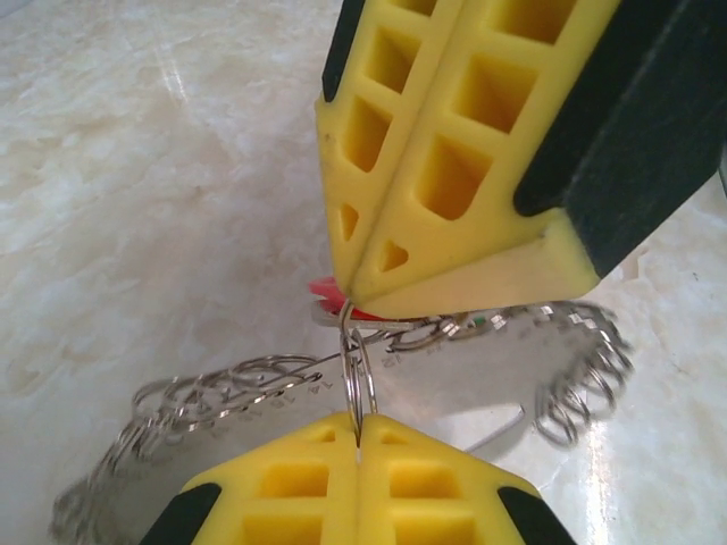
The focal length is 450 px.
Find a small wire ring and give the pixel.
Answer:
[356,379]

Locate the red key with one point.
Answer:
[327,290]

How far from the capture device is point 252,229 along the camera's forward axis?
11.58 inches

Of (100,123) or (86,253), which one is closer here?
(86,253)

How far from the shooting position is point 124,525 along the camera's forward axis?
19.0 centimetres

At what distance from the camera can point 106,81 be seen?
1.334ft

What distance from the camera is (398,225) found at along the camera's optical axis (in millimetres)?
68

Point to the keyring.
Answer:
(228, 392)

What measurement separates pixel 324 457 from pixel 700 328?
0.265m

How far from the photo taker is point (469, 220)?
59 mm

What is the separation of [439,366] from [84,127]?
34.1 centimetres

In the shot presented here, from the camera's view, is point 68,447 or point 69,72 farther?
point 69,72

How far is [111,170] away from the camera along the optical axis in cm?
33.0

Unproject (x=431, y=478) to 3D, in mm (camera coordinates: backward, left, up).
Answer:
(-72, -12, -33)

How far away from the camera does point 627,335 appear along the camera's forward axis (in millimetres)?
246

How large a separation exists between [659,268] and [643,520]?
0.152 metres

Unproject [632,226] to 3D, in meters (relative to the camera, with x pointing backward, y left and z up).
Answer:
(-0.070, -0.043, 0.008)

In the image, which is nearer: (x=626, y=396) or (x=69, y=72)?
(x=626, y=396)

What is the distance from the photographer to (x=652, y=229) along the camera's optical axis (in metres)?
0.077
